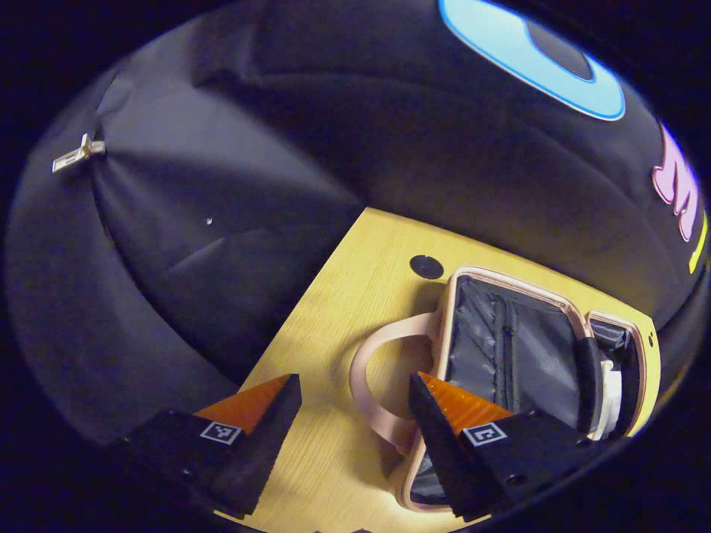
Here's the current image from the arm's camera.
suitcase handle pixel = (361, 379)
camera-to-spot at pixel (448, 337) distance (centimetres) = 20.0
